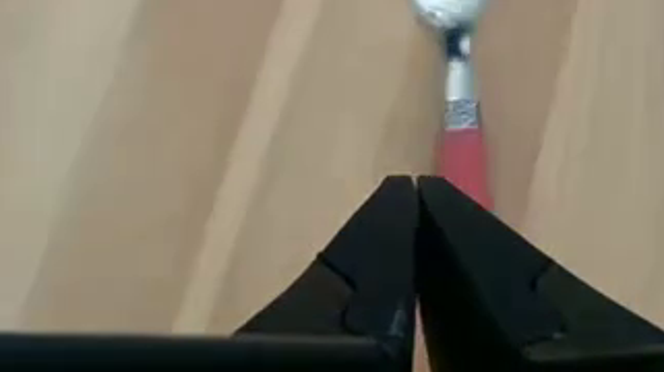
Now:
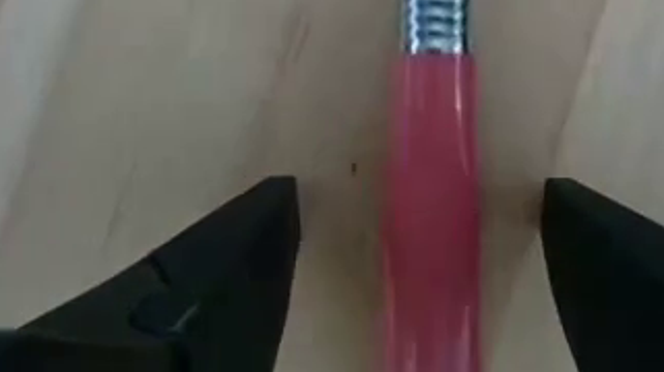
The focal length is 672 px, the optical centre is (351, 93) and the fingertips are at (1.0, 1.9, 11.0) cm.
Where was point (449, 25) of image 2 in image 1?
[470, 116]
